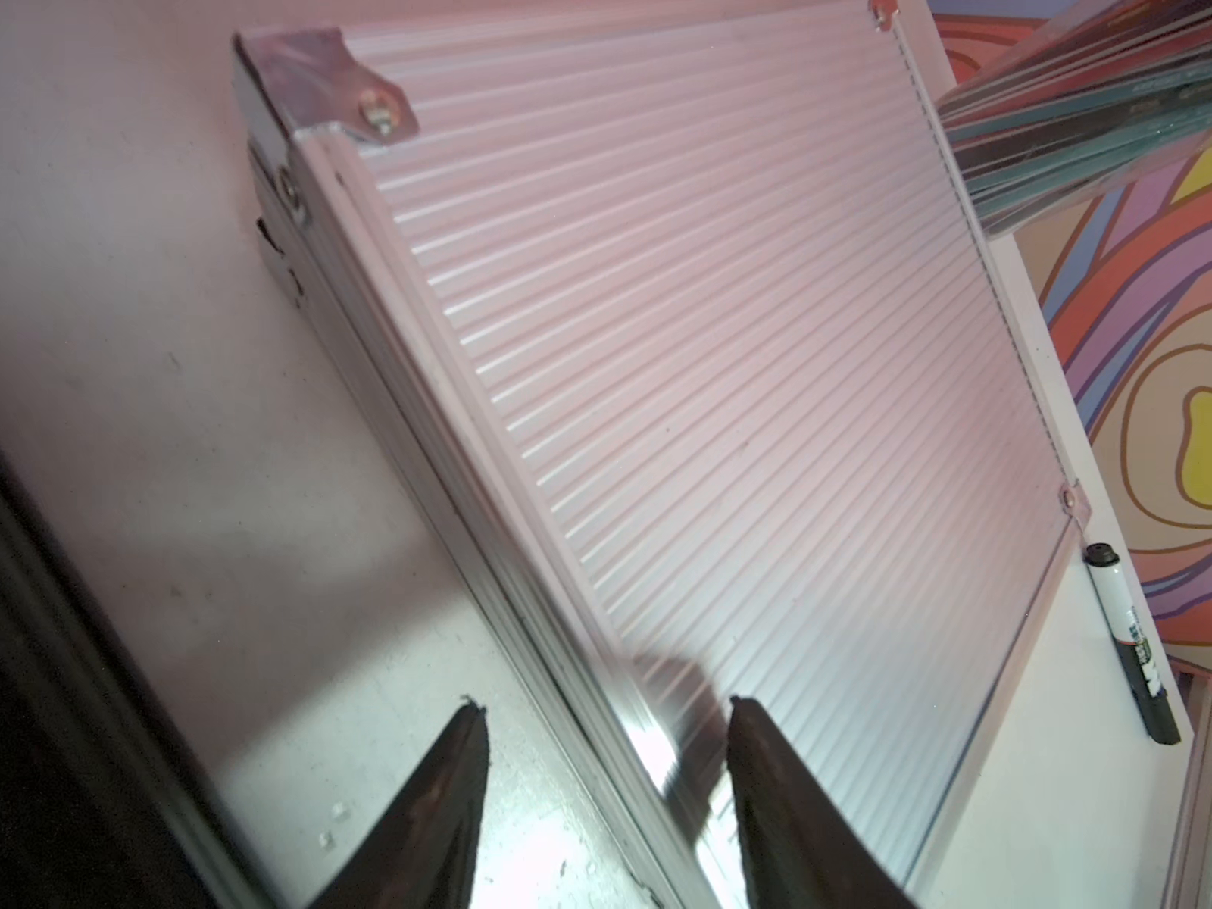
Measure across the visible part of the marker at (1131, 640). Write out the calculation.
Physical size ≈ 14.7 cm
Edge pixels: (1096, 543), (1168, 744)
Size in pixels = √((1168 − 1096)² + (744 − 543)²) = 214 px
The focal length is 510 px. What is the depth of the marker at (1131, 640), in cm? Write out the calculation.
Distance from the camera = focal length × physical size ÷ size in pixels = 510 × 14.7 ÷ 214 = 35.0 cm
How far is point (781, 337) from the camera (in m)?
0.12
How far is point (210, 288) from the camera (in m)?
0.12
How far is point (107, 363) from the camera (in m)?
0.11
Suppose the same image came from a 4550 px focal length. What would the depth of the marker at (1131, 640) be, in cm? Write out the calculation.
Distance from the camera = focal length × physical size ÷ size in pixels = 4550 × 14.7 ÷ 214 = 312.5 cm
